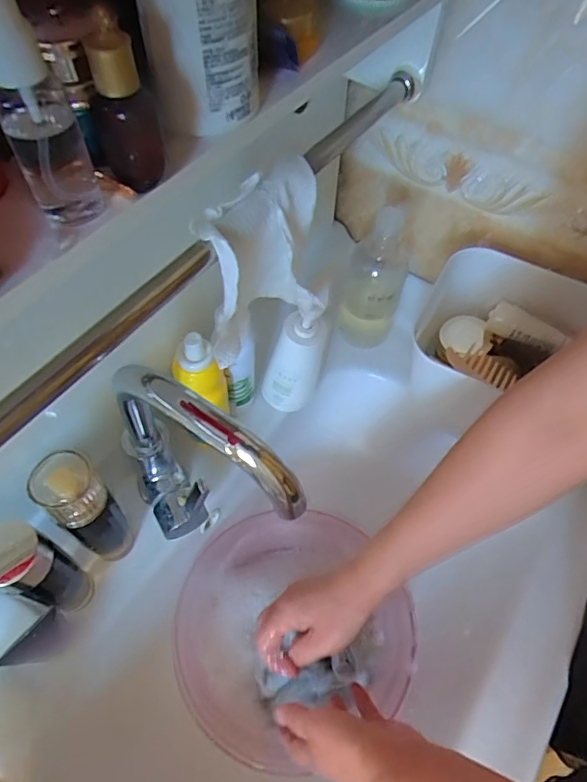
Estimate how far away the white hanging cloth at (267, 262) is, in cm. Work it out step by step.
Opposite edges: (299, 156), (222, 368)
Actual size ≈ 18.9 cm
Size in the image = √((299 − 222)² + (368 − 156)²) = 226 px
Focal length ≈ 510 px
Distance = focal length × actual size / size in the image = 510 × 18.9 / 226 = 42.7 cm
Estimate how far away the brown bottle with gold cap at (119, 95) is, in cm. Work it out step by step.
Opposite edges: (101, 25), (150, 191)
Actual size ≈ 7.7 cm
Size in the image = √((150 − 101)² + (191 − 25)²) = 173 px
Distance = focal length × actual size / size in the image = 510 × 7.7 / 173 = 22.7 cm
